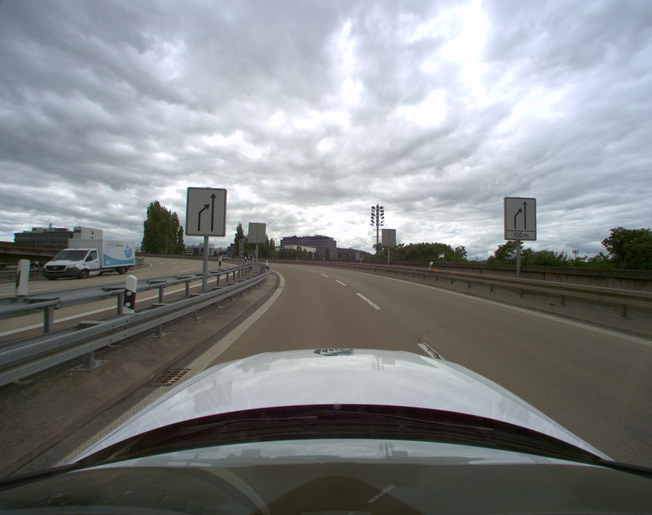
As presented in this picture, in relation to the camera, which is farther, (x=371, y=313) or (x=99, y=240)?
(x=99, y=240)

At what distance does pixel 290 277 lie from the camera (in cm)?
1974

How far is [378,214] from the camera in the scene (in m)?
54.3

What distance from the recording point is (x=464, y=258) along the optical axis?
40926 mm

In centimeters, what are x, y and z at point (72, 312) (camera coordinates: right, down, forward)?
(-633, 136, 599)

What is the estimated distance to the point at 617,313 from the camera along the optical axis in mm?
5486

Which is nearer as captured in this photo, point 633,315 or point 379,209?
point 633,315

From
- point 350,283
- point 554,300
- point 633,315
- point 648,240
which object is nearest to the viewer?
point 633,315

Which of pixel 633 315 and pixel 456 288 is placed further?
pixel 456 288

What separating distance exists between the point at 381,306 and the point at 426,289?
168 inches

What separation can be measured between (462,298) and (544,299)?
7.30 ft

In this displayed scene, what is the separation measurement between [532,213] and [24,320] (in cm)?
1486

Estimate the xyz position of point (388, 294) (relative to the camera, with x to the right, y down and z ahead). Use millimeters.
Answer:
(2281, 1487, 9584)

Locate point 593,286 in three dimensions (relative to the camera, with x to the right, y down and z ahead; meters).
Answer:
(6.11, 0.69, 5.68)

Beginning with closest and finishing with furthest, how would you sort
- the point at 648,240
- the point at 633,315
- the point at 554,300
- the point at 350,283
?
the point at 633,315
the point at 554,300
the point at 350,283
the point at 648,240

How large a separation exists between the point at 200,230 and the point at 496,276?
10.4 metres

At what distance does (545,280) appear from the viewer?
690 centimetres

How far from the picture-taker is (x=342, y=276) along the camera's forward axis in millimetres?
19021

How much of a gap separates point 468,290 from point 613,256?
64.7 metres

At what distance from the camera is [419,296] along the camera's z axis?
901cm

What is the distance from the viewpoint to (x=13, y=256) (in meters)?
53.7

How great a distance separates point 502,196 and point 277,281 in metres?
13.0

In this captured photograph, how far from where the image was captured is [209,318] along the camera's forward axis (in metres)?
5.99
